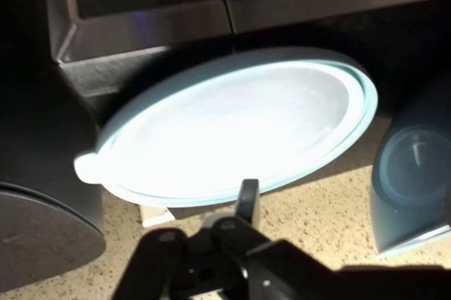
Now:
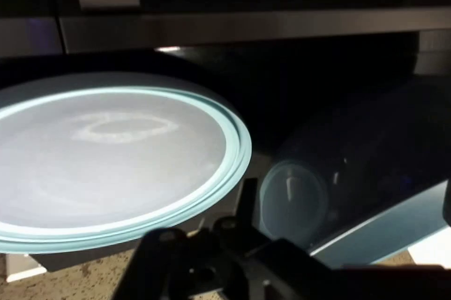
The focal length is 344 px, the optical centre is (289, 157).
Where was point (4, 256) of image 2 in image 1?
[138, 205]
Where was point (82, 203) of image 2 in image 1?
[218, 166]
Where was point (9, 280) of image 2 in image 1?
[144, 225]
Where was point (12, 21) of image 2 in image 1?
[189, 6]
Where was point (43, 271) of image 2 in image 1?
[172, 218]
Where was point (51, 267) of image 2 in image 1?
[178, 215]
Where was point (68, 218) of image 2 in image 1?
[205, 178]
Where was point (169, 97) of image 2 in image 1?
[314, 68]
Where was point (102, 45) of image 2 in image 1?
[263, 22]
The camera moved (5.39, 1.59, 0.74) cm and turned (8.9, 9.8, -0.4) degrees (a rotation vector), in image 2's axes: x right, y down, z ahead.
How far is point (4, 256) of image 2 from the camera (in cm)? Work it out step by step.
In image 1: (138, 205)
Lens distortion: small
With the camera's turn undone = (138, 205) rotated by (-8.9, -9.8, 0.4) degrees = (53, 268)
Shift in x = 53 - 4 = 49 px
Pixels from centre = 53 - 289 = -236 px
Depth = (focal length * move right - pixels from centre * move ahead) / shift = (344 * 5.39 - (-236) * 0.74) / 49 = (1854.16 - (-174.64)) / 49 = 2028.8 / 49 = 41.4 cm
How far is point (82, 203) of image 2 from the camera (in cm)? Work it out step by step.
In image 1: (218, 166)
Lens distortion: small
With the camera's turn undone = (218, 166) rotated by (-8.9, -9.8, 0.4) degrees = (152, 221)
Shift in x = 152 - 82 = 70 px
Pixels from centre = 152 - 289 = -137 px
Depth = (focal length * move right - pixels from centre * move ahead) / shift = (344 * 5.39 - (-137) * 0.74) / 70 = (1854.16 - (-101.38)) / 70 = 1955.54 / 70 = 27.9 cm
